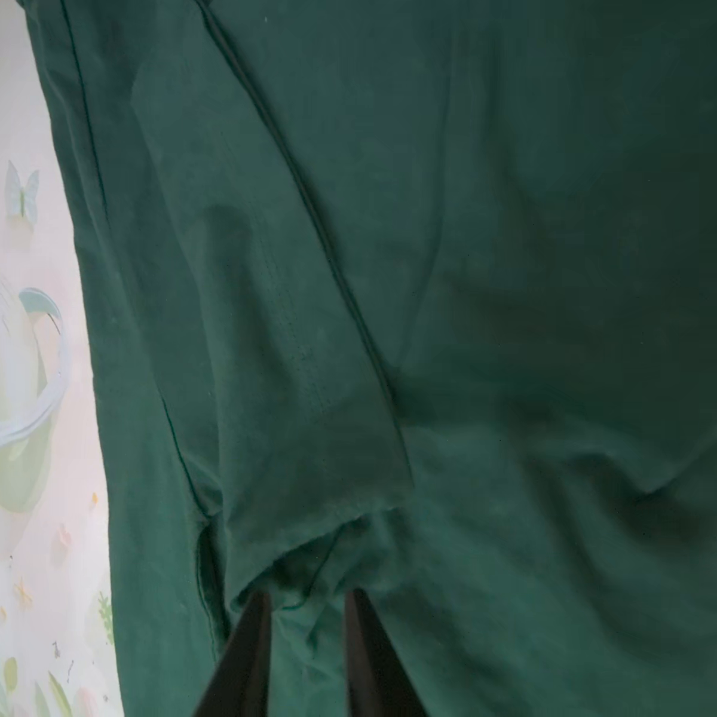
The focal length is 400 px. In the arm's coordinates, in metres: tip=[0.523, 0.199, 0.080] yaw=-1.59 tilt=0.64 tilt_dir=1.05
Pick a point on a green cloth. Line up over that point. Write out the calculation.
Green cloth: at (487, 248)
Going straight down, the gripper lands at: (387, 514)
Gap right in the picture ≈ 0.024 m
Gap up in the picture ≈ 0.079 m
Picture right, in the arm's axes = (cos(yaw), sin(yaw)) = (cos(-1.59), sin(-1.59)) = (-0.019, -1.000)
Picture up, in the arm's axes = (-sin(yaw), cos(yaw)) = (1.000, -0.019)
Move = gap right · picture right + gap up · picture up = 0.024 · (-0.019, -1.000) + 0.079 · (1.000, -0.019) = (0.079, -0.026) m
Goal = tip + move = (0.523, 0.199) + (0.079, -0.026) = (0.602, 0.173) m
Distance to move = √(0.079² + (-0.026)²) = 0.083 m
Lined up before moving (within 0.02 m)? 0.083 ≥ 0.02, so no
